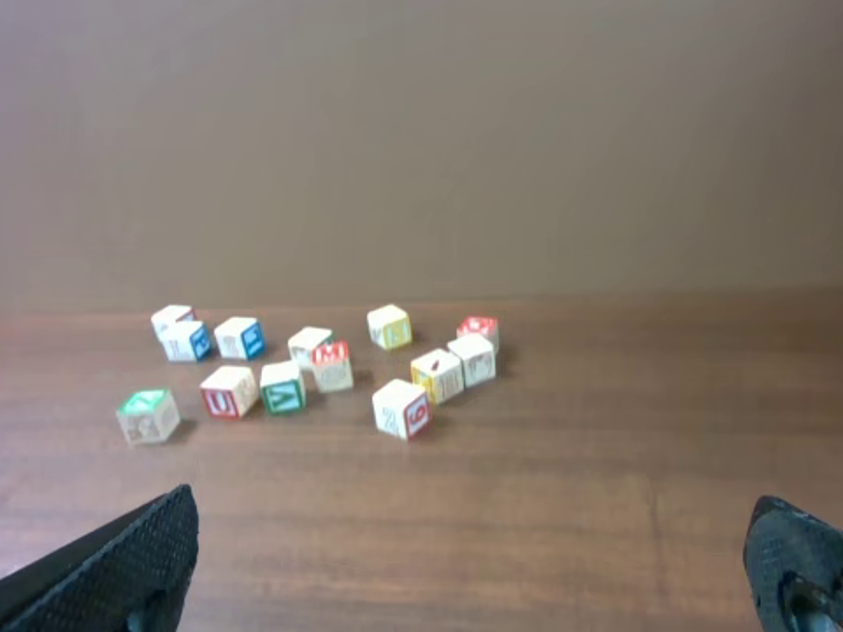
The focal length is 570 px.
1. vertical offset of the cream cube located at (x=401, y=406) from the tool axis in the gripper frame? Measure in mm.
Move the gripper 160 mm down.
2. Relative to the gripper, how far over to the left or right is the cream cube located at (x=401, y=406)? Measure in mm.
From here, 53 mm to the left.
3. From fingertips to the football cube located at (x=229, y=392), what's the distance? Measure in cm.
41.0 cm from the fingertips.
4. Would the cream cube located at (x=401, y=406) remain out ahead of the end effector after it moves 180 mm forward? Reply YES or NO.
YES
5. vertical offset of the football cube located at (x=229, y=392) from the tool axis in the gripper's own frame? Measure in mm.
The gripper should go 174 mm down.
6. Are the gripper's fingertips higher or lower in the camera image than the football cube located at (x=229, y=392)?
In the camera image, the gripper's fingertips appear lower than the football cube located at (x=229, y=392).
